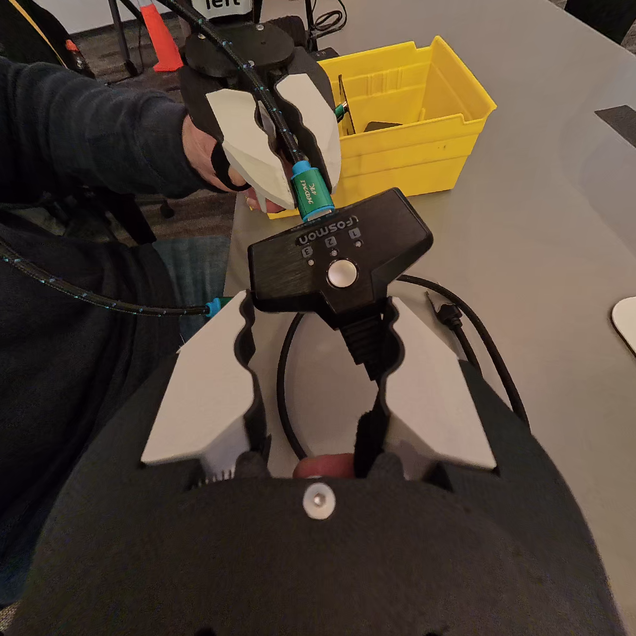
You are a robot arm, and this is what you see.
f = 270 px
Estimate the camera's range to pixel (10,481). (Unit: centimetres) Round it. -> 22 centimetres
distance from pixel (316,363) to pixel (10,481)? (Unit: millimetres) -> 272 millimetres
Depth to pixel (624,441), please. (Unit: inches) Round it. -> 8 inches
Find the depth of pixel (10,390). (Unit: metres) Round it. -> 0.21 metres
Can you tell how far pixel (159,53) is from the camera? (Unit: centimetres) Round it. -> 248 centimetres
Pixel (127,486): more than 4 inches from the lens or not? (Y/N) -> N
